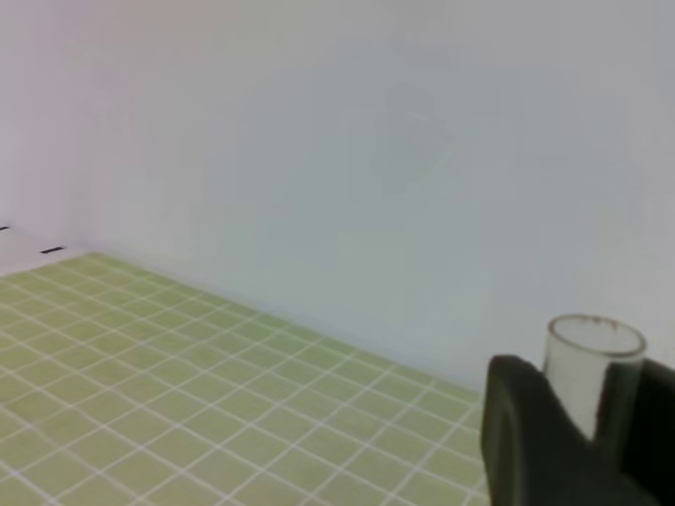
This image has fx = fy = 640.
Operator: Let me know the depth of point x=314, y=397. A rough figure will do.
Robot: 60 centimetres
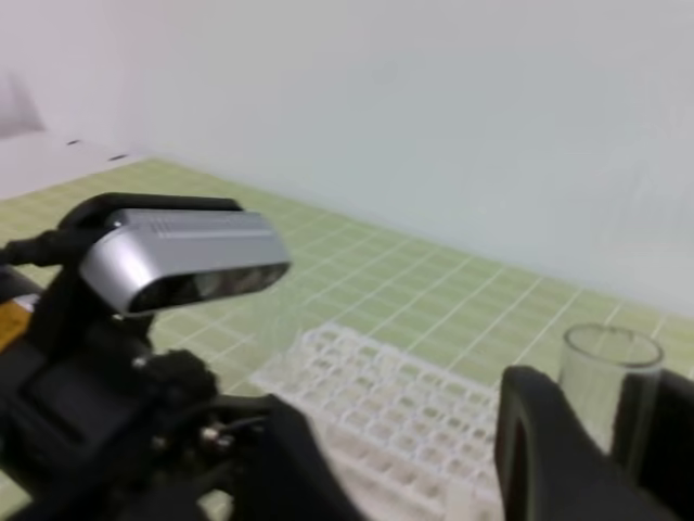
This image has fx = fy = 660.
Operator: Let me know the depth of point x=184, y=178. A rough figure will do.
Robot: 110 centimetres
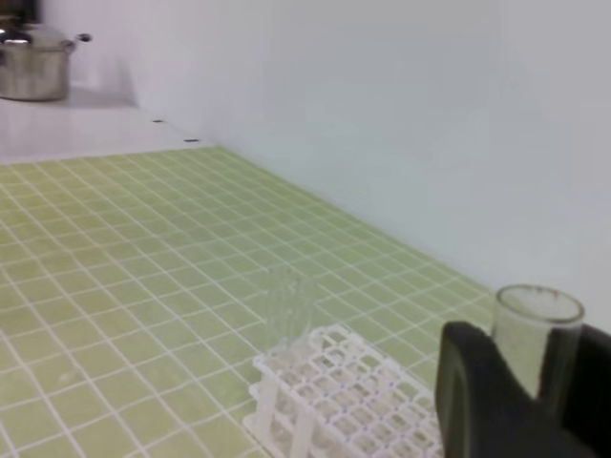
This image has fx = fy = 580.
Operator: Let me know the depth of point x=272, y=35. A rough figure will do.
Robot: 103 centimetres
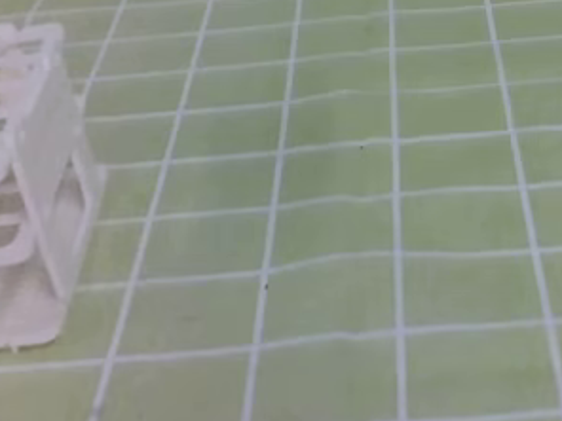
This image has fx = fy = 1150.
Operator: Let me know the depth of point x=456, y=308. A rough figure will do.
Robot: 37 centimetres
